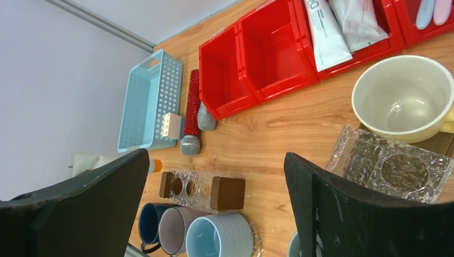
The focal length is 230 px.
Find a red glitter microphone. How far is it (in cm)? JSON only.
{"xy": [189, 145], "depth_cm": 55.8}
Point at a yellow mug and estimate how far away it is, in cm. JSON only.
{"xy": [402, 95], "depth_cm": 28.0}
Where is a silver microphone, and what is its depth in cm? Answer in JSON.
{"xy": [205, 119], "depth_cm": 54.0}
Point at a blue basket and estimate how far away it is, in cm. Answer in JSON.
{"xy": [159, 100], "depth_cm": 63.5}
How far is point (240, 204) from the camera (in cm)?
45.6
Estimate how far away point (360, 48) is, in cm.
32.5
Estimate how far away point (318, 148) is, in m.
0.389
